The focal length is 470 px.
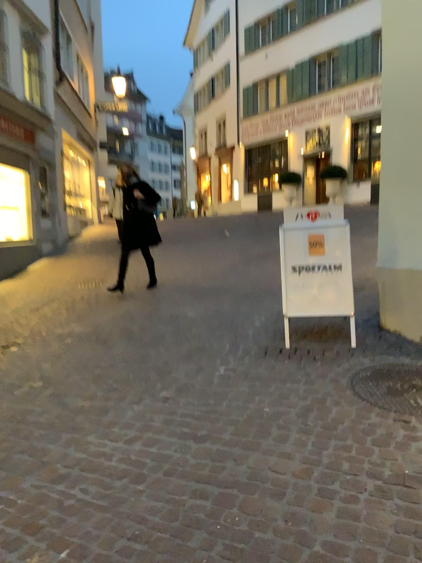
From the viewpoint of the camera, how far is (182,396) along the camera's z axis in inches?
116

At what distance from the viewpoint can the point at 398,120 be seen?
3.67 metres

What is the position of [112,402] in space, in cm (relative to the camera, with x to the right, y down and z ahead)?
(-61, 80, 292)

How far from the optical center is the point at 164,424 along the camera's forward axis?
2580 mm

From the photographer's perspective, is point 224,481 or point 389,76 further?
point 389,76

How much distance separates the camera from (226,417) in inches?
102

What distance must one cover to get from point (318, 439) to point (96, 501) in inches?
42.3

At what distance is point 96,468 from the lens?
2209 mm

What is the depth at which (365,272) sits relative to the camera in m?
3.93

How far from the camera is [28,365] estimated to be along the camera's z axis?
12.2ft

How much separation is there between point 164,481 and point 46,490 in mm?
535

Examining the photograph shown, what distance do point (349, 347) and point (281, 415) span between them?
3.88 feet

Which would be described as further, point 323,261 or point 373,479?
point 323,261

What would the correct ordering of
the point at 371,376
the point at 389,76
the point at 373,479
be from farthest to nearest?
1. the point at 389,76
2. the point at 371,376
3. the point at 373,479

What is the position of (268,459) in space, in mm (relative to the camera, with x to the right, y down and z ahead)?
(269, 852, 2158)

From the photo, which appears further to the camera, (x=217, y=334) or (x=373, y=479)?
(x=217, y=334)

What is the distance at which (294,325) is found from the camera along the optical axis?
12.8 feet

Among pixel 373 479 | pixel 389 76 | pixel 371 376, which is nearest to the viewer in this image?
pixel 373 479

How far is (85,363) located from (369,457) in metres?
2.30

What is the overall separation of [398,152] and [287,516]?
9.68 ft

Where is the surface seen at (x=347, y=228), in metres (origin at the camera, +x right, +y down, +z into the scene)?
(1.10, -0.37, 3.73)

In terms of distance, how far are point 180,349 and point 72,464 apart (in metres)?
1.60

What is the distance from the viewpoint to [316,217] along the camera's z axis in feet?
12.2
